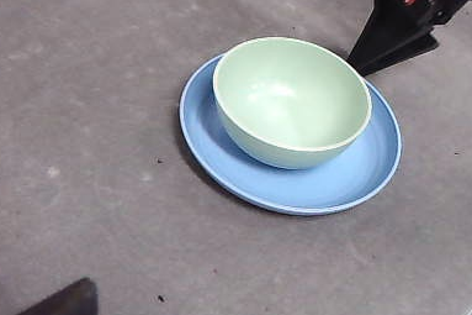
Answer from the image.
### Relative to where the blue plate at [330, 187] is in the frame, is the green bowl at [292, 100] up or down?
Up.

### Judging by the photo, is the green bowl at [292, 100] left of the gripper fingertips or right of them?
Left.

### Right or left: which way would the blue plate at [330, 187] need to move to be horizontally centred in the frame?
Left.

